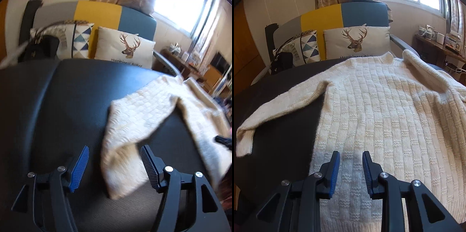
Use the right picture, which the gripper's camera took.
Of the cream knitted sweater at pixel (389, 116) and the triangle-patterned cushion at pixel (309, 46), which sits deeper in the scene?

triangle-patterned cushion

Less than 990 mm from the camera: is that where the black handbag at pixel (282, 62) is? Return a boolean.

True

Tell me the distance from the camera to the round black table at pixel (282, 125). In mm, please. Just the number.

242

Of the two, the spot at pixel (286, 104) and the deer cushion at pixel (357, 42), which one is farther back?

deer cushion at pixel (357, 42)

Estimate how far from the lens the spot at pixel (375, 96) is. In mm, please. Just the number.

245

